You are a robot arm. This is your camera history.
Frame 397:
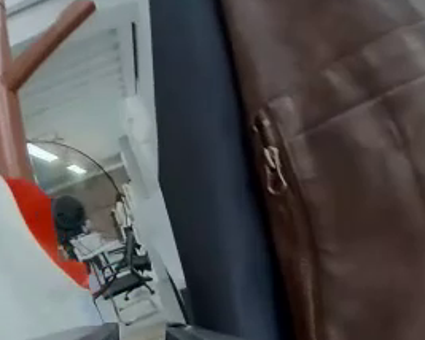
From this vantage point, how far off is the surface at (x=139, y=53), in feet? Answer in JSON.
{"result_ft": 7.3}
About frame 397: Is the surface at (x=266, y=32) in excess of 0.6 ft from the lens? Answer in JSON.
{"result": false}
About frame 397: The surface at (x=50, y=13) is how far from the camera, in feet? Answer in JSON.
{"result_ft": 4.3}
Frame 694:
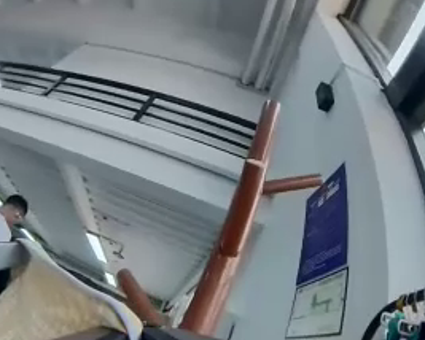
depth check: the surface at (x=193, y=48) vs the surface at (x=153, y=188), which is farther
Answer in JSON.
{"result": "surface at (x=193, y=48)"}
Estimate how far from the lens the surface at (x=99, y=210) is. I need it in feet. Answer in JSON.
{"result_ft": 10.3}
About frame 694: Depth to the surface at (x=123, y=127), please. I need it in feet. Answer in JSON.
{"result_ft": 6.6}
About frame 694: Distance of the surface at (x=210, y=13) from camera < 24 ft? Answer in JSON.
{"result": true}
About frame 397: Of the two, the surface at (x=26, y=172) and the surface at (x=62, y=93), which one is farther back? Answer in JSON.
{"result": "surface at (x=62, y=93)"}
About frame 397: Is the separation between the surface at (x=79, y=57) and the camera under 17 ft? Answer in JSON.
{"result": true}
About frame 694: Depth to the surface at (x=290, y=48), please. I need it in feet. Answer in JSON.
{"result_ft": 9.9}
